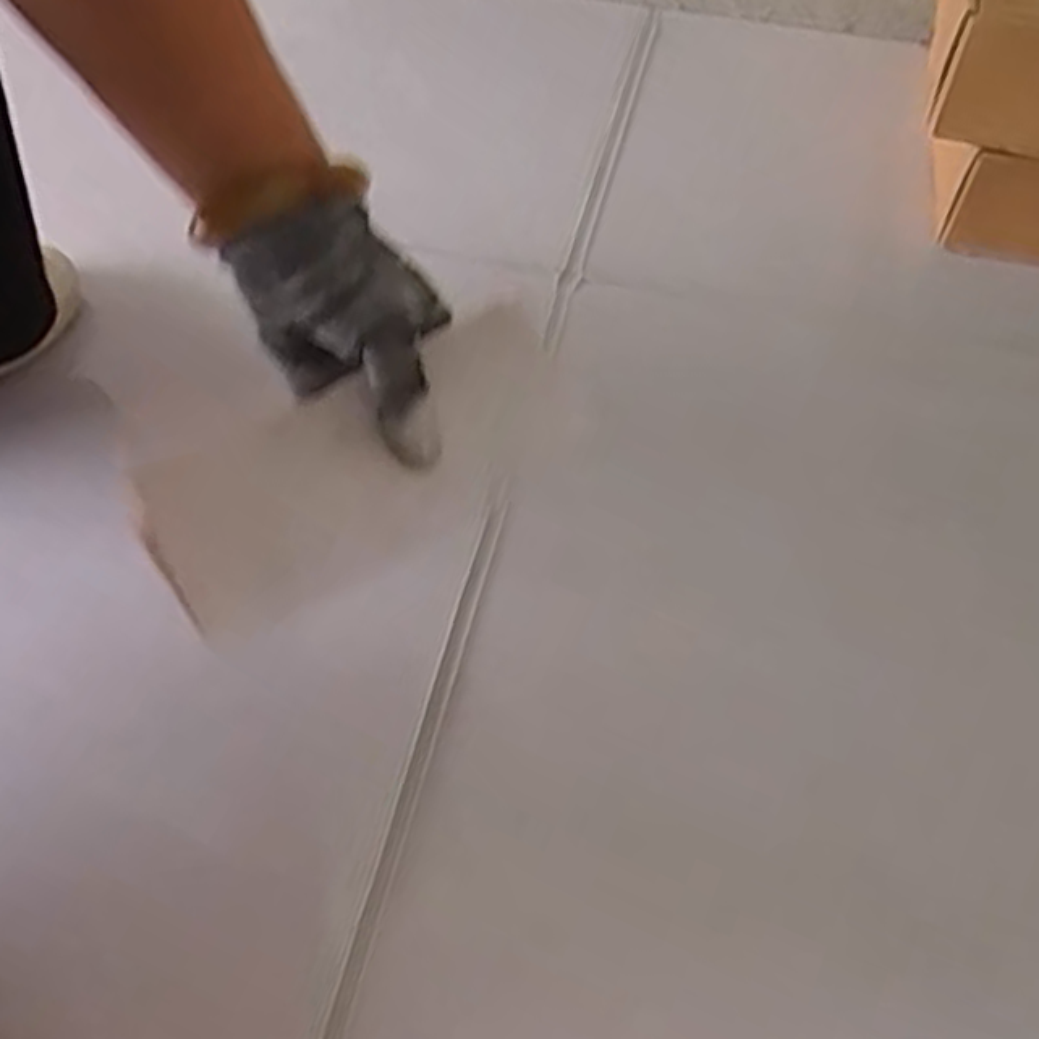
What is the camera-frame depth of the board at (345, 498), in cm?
41.4
